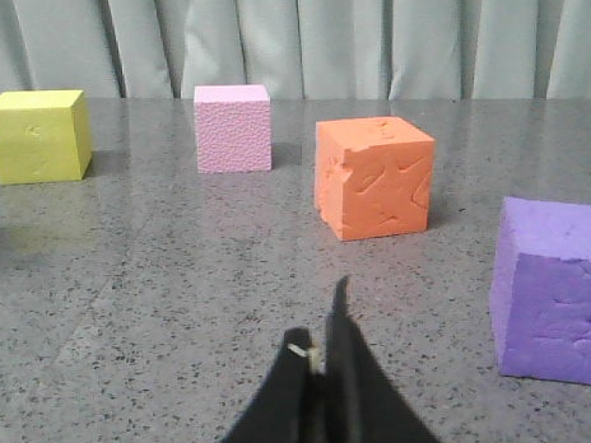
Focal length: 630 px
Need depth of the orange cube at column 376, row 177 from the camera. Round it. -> around 38cm
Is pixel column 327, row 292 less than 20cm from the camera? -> no
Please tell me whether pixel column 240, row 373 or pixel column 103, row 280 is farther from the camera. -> pixel column 103, row 280
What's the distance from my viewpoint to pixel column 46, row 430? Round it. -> around 25cm
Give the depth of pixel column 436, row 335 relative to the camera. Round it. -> around 30cm
